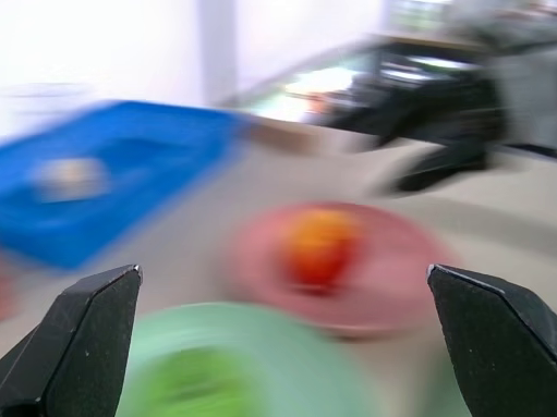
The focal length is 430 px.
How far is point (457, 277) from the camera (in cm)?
9.0
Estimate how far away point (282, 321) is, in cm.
30.7
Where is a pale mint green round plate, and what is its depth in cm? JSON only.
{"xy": [327, 404], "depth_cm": 25.5}
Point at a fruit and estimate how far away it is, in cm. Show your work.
Location: (322, 243)
Edge pixels: (304, 287), (336, 211)
Size in pixels = sqrt((336 - 304)^2 + (287 - 211)^2) = 82 px
Actual size: about 6.8 cm
Depth = focal length * actual size / size in pixels = 430 * 6.8 / 82 = 35.7 cm
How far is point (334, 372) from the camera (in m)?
0.27
